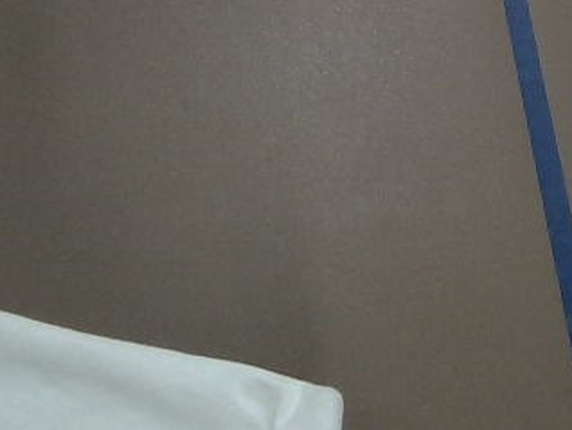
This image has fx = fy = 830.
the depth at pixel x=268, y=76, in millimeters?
293 mm
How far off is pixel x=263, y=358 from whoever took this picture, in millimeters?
264 mm
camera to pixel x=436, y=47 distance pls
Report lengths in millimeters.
303 mm
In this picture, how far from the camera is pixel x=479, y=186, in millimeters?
288 mm
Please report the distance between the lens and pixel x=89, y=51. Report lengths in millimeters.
290 mm
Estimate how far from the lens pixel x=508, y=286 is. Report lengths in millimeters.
278 mm
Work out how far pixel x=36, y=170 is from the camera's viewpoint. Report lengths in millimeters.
275 mm
